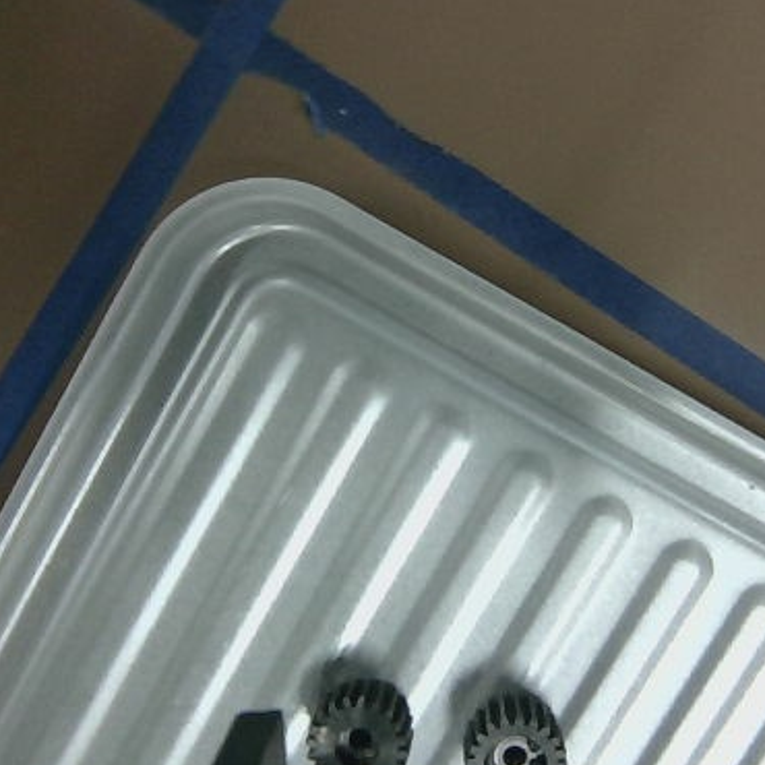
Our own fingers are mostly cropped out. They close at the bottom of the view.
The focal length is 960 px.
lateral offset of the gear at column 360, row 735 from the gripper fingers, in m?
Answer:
0.034m left.
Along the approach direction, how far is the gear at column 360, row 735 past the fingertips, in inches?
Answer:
~1.6in.
